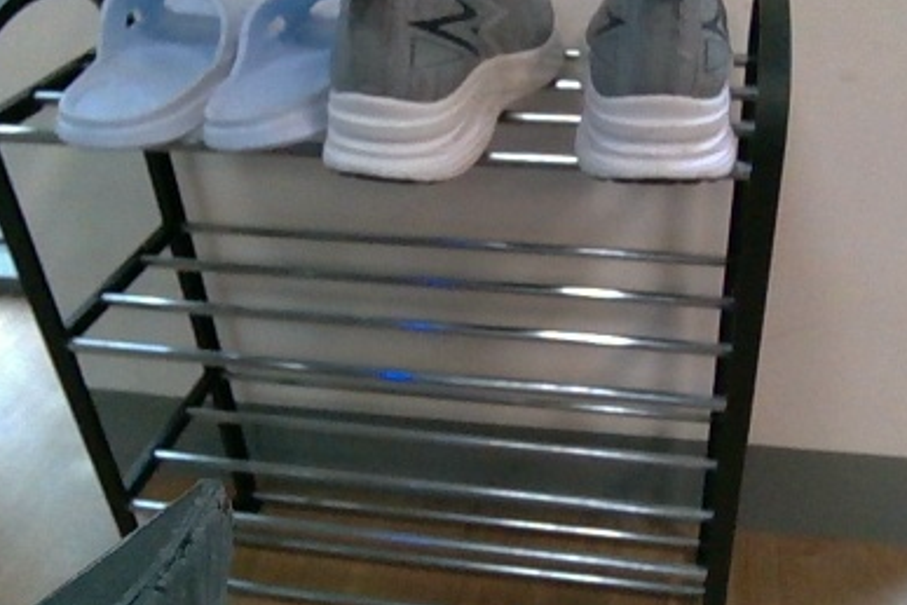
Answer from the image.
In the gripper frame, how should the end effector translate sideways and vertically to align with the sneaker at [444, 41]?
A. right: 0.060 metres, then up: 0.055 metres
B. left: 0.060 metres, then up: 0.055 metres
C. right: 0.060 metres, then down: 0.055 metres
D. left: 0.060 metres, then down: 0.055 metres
D.

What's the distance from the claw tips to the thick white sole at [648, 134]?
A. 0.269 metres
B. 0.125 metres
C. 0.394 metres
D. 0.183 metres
C.

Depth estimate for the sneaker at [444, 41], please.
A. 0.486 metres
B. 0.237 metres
A.

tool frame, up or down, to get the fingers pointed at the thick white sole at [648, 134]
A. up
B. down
B.

